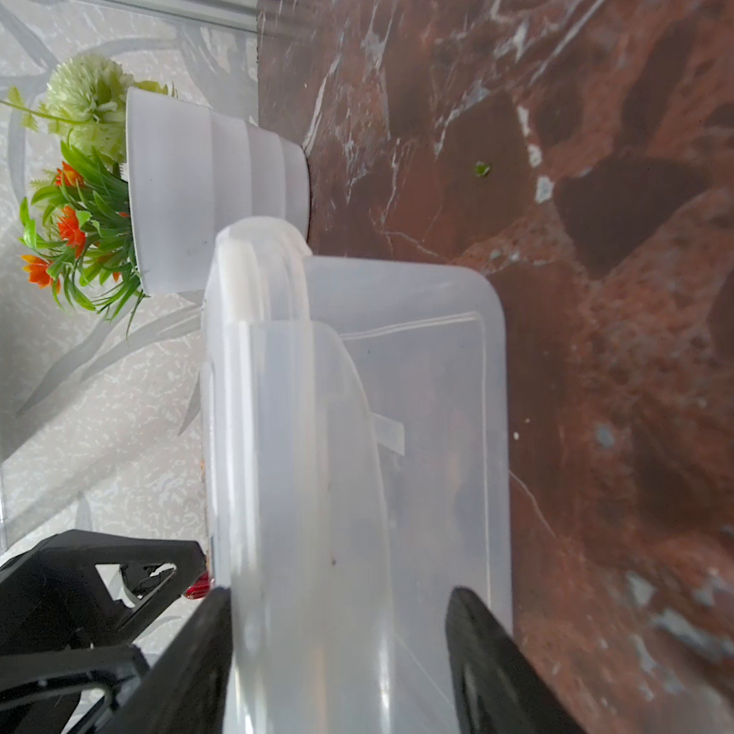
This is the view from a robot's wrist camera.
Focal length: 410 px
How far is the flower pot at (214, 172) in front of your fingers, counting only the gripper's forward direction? Roughly 22.2 centimeters
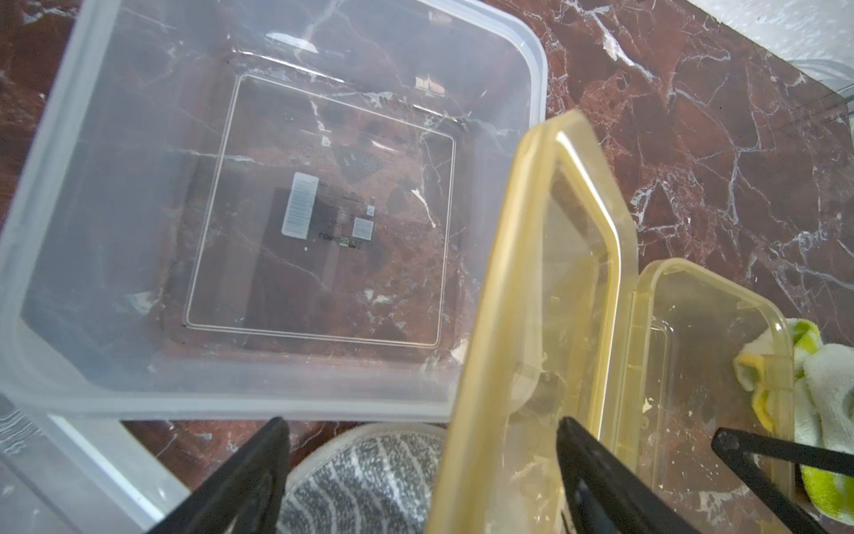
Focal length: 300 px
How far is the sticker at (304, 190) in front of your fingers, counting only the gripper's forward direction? Roughly 10.9 centimeters
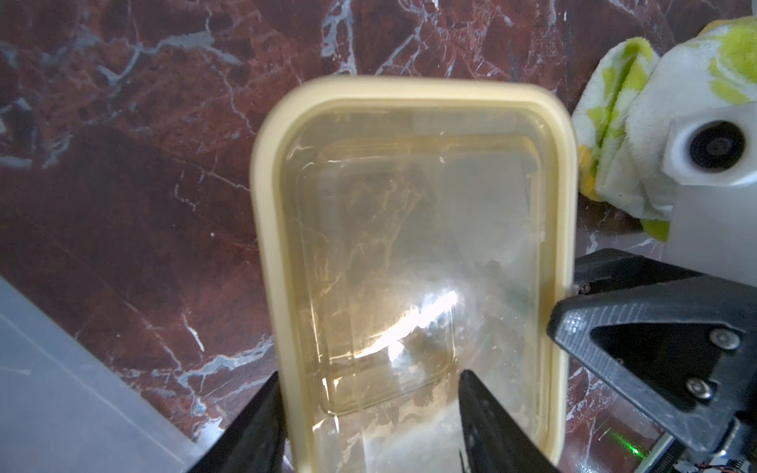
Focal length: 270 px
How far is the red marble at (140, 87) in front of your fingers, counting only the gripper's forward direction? Roughly 6.2 centimeters
